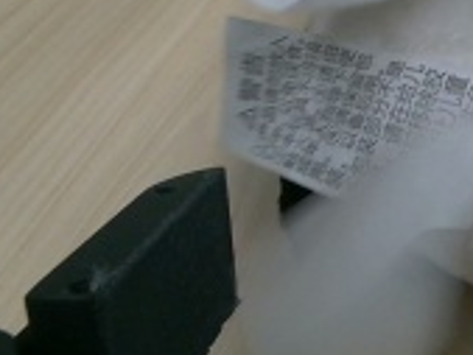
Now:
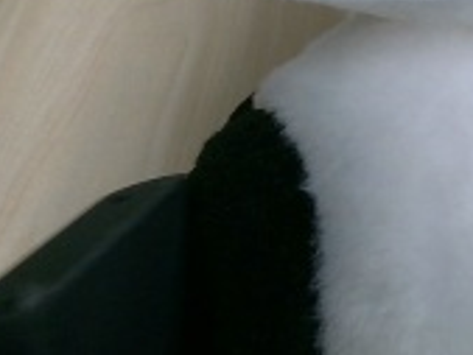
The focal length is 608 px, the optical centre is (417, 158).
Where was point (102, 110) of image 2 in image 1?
hidden
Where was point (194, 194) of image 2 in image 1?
on the gripper
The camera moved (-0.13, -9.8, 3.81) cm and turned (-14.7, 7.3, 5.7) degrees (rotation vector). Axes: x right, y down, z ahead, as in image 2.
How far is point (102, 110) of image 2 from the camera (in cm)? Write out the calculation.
Match in image 1: hidden, so can't triangulate
Depth ≈ 21.6 cm
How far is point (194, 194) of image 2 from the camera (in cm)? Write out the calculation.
Match in image 1: it moves with the camera, so can't triangulate
Depth ≈ 9.3 cm
